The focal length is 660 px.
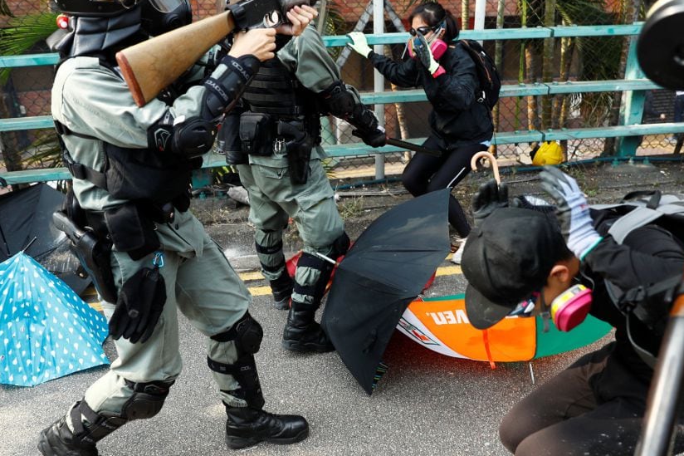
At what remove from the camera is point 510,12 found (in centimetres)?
869

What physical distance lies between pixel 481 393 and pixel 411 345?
52 centimetres

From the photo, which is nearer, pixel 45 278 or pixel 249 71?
pixel 249 71

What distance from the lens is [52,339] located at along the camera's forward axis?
3433mm

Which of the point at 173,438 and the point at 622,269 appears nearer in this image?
the point at 622,269

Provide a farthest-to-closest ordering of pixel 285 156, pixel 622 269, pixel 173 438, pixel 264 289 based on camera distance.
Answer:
pixel 264 289 > pixel 285 156 > pixel 173 438 > pixel 622 269

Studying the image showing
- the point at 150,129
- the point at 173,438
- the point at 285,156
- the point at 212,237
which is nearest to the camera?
the point at 150,129

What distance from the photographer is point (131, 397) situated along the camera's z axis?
2558 mm

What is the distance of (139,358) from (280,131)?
4.71 ft

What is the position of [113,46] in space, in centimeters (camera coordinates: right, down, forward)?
(-81, -64, 238)

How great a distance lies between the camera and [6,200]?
4.26m

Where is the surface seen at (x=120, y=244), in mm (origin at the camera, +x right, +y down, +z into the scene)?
(-795, 61, 2379)

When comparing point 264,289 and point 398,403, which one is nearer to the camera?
point 398,403

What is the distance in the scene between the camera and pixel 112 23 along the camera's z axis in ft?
7.77

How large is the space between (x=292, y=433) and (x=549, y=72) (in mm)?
4509

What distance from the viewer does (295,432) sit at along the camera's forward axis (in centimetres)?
289

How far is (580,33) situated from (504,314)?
445 cm

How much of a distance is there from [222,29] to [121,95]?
572 mm

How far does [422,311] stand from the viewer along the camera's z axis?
3214 mm

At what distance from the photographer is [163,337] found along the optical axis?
2.59 metres

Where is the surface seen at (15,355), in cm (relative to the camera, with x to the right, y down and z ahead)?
(-166, 65, 335)

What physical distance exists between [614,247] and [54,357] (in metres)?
2.85

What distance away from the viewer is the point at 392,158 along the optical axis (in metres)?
7.60
